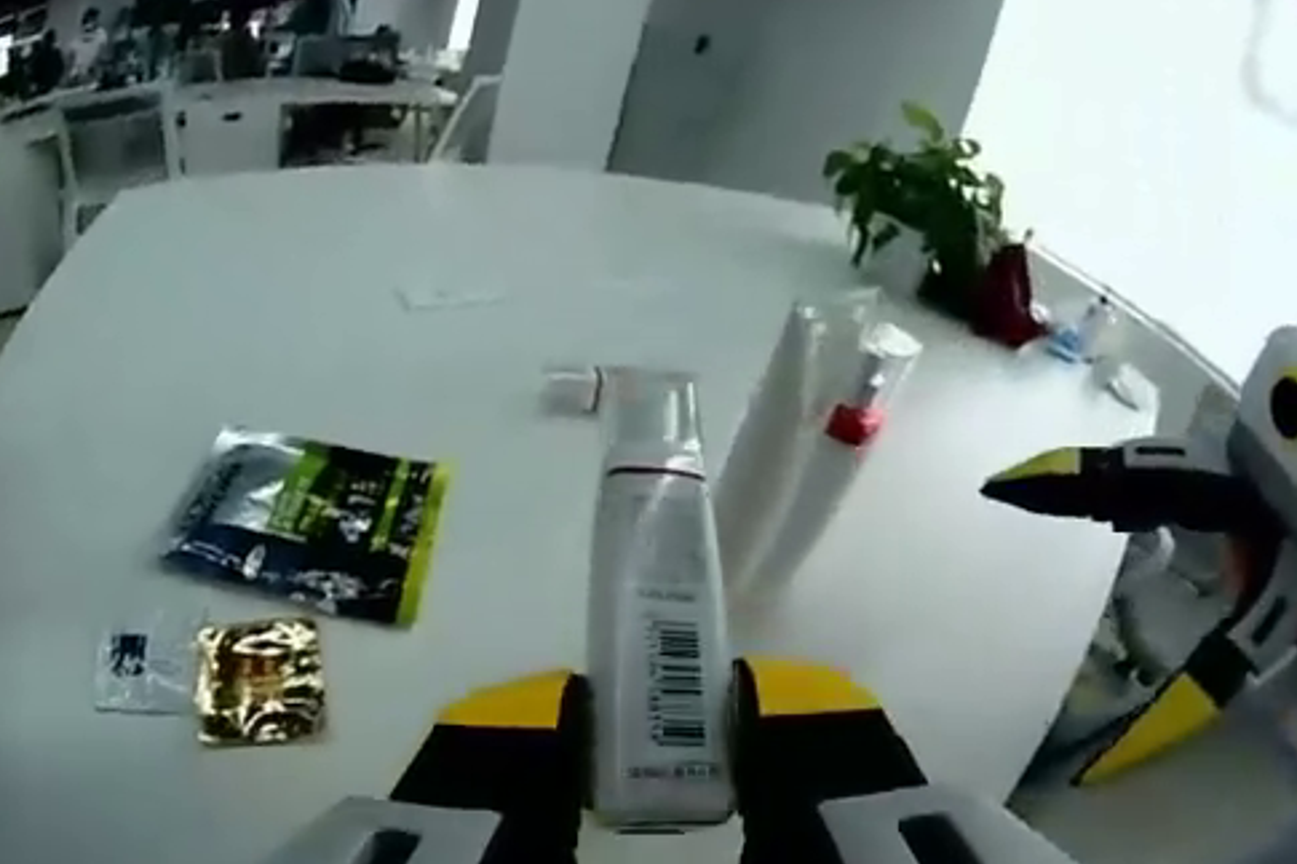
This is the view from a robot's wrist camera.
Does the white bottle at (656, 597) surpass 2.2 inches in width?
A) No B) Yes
A) No
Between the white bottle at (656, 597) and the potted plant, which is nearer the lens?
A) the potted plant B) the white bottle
B) the white bottle
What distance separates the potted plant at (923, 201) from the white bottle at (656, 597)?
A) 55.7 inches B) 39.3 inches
B) 39.3 inches
